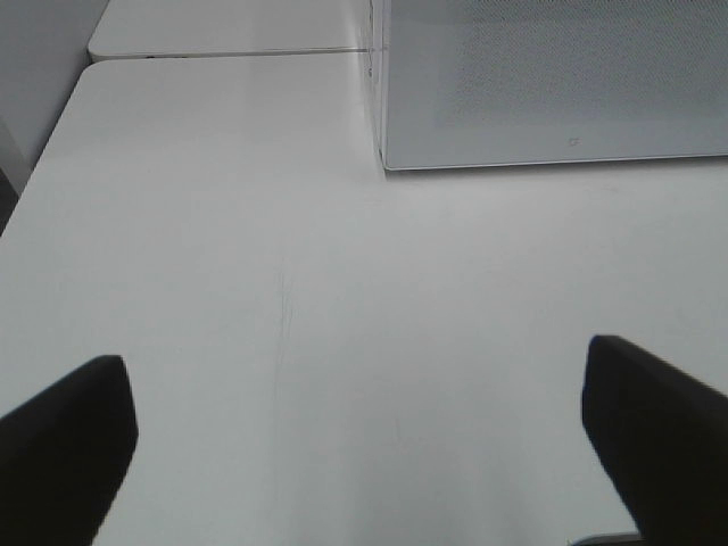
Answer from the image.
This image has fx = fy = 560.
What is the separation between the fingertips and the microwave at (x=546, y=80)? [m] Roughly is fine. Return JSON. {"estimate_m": 0.45}
